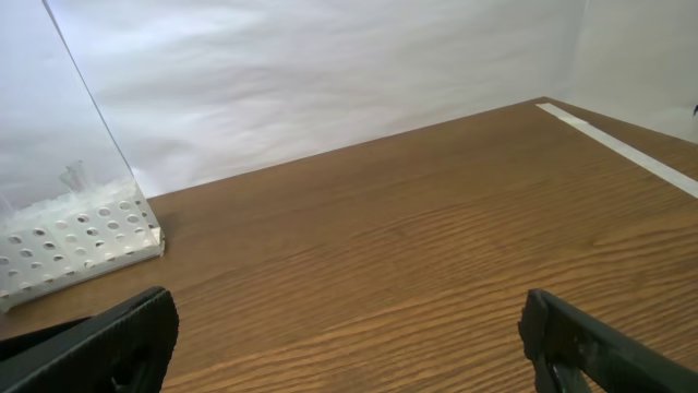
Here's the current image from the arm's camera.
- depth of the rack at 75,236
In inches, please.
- Close to 16.4 inches.
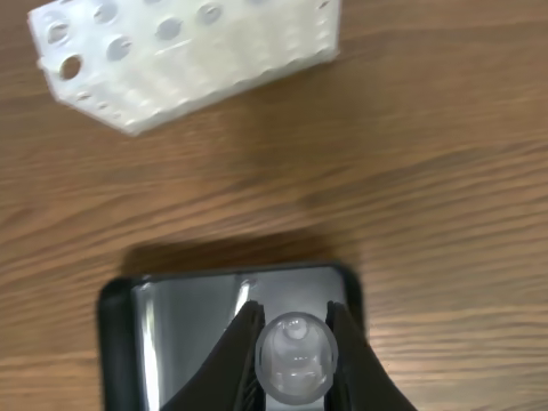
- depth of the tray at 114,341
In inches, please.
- Close to 10.8 inches.
